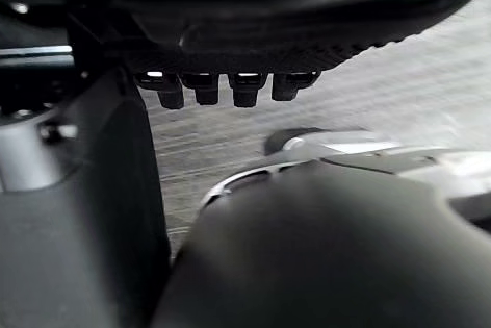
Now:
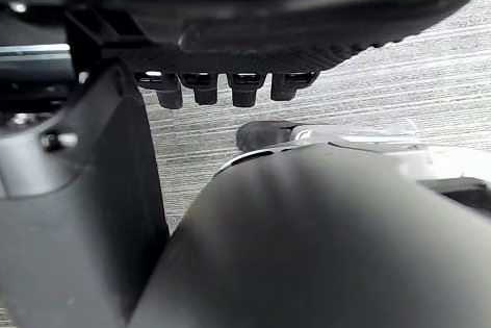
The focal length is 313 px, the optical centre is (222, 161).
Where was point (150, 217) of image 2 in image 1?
on the gripper
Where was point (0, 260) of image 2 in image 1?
on the gripper
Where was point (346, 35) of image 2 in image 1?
on the gripper
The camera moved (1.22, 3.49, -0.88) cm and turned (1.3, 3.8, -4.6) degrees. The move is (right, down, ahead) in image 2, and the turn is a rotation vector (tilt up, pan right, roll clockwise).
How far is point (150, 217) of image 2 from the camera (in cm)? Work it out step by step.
Match in image 1: it moves with the camera, so can't triangulate
Depth by eye ≈ 8.0 cm
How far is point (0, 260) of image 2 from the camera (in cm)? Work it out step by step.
Match in image 1: it moves with the camera, so can't triangulate
Depth by eye ≈ 6.3 cm
